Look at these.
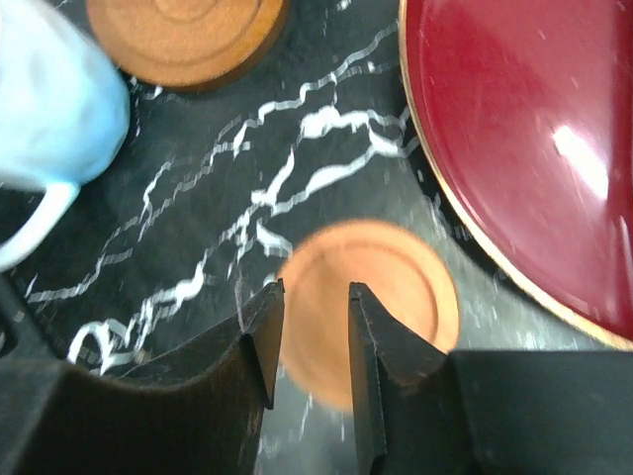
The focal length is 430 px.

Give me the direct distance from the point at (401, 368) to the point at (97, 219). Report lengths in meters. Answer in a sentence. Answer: Taking depth into account, the point at (401, 368) and the point at (97, 219) are 0.214m apart.
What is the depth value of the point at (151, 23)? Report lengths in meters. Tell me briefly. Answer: Measured from the camera, the point at (151, 23) is 0.230m away.
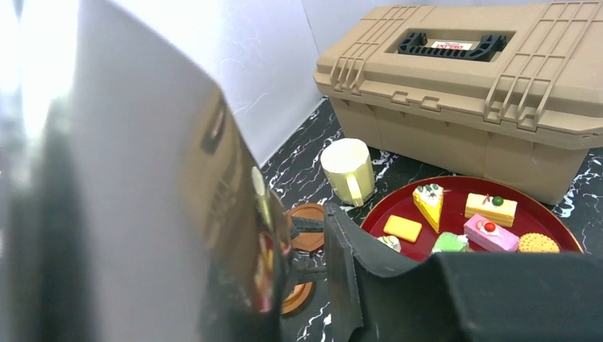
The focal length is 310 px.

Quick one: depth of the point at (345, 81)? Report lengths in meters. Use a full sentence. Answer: The distance from the camera to the point at (345, 81) comes out to 0.537m.
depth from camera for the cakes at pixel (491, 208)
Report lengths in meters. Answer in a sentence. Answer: In camera coordinates, the cakes at pixel (491, 208) have a depth of 0.457m.
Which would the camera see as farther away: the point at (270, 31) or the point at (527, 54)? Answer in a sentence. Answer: Measured from the camera, the farther of the point at (270, 31) and the point at (527, 54) is the point at (270, 31).
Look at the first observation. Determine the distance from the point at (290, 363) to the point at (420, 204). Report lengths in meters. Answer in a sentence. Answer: The point at (420, 204) lies at a distance from the point at (290, 363) of about 0.099m.
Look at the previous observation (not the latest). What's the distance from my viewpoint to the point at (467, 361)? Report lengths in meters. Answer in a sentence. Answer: Along the camera's viewing axis, the point at (467, 361) is 0.037m out.
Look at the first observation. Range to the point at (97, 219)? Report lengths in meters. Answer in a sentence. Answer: The photo places the point at (97, 219) at a depth of 0.237m.
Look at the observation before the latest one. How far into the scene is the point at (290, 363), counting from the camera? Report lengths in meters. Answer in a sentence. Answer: The range from the camera to the point at (290, 363) is 0.205m.
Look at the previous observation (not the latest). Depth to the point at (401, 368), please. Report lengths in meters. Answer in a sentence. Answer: Along the camera's viewing axis, the point at (401, 368) is 0.073m out.
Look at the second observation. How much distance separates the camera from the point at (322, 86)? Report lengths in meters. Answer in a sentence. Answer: Along the camera's viewing axis, the point at (322, 86) is 0.579m out.
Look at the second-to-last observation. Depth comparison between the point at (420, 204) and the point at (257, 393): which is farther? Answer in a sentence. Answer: Measured from the camera, the farther of the point at (420, 204) and the point at (257, 393) is the point at (420, 204).
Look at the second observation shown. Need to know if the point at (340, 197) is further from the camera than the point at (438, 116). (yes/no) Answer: yes
